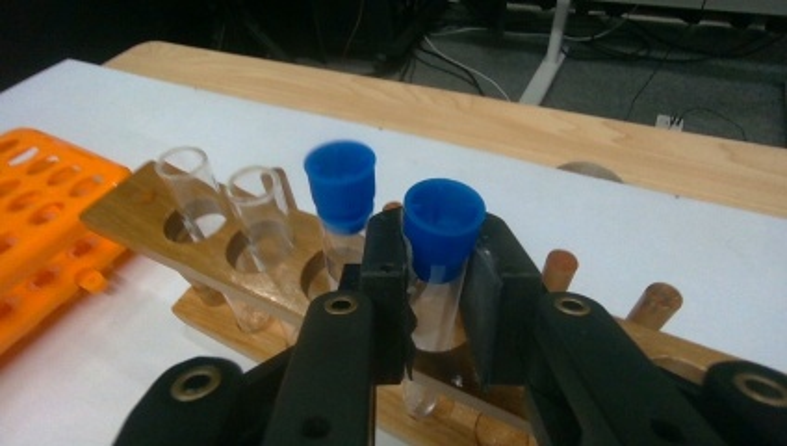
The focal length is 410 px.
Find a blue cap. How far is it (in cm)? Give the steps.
Location: (444, 205)
Edge pixels: (444, 179), (444, 281)
Apparent span = 281 - 179 = 102 px
Actual span ~ 2.0 cm
Depth = focal length * actual span / apparent span = 410 * 2.0 / 102 = 8.0 cm
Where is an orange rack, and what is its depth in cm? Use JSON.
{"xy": [56, 177], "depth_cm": 23.2}
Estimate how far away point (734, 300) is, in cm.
19.4
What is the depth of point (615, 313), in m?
0.195
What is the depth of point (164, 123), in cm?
34.6
